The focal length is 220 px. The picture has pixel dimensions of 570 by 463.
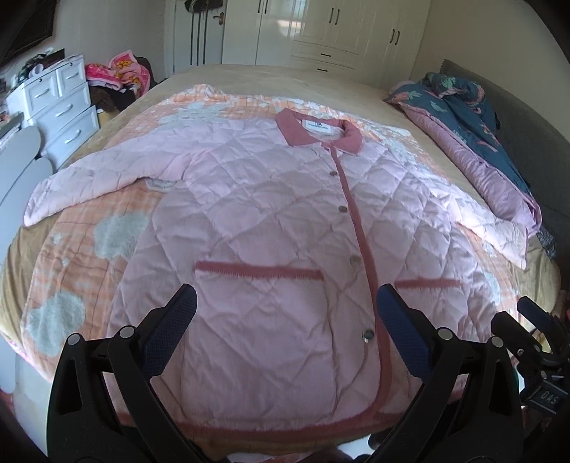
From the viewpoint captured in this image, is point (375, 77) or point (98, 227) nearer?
point (98, 227)

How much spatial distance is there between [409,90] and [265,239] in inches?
55.35

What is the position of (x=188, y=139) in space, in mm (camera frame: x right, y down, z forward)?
(-201, -183, 403)

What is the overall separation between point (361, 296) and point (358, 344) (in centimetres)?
5.9

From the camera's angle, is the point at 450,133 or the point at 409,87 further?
the point at 409,87

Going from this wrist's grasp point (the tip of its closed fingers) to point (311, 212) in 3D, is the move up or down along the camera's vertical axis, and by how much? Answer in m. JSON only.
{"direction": "up", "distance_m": 0.056}

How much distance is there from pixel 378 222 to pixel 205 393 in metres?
0.333

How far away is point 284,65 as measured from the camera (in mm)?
2089

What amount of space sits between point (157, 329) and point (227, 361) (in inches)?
5.22

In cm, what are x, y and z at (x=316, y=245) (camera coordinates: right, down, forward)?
(4.1, 2.4, 28.1)

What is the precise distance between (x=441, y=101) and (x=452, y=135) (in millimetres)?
437

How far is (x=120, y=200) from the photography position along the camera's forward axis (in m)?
0.305

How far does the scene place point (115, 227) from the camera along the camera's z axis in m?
0.269

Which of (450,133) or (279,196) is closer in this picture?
(279,196)

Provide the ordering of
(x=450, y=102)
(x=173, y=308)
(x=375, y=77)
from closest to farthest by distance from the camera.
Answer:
1. (x=173, y=308)
2. (x=450, y=102)
3. (x=375, y=77)

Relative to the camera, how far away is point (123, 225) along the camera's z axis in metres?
0.276

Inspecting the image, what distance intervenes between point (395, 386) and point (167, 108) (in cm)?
86.1

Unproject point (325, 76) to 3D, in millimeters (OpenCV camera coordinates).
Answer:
(314, -1157, 1373)

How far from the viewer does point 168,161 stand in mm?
336

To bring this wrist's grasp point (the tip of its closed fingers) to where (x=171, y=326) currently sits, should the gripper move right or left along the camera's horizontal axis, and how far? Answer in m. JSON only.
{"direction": "left", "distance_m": 0.049}

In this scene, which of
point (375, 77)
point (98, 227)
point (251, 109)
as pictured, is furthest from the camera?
point (375, 77)

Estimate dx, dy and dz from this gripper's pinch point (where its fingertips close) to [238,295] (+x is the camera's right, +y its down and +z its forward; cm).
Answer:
(-4.8, 3.5, 8.4)

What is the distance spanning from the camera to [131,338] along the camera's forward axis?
0.190 ft

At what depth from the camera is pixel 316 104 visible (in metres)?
0.707

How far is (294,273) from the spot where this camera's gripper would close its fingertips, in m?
0.115

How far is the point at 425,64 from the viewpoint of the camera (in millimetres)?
1735

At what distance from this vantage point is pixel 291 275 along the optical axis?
240mm
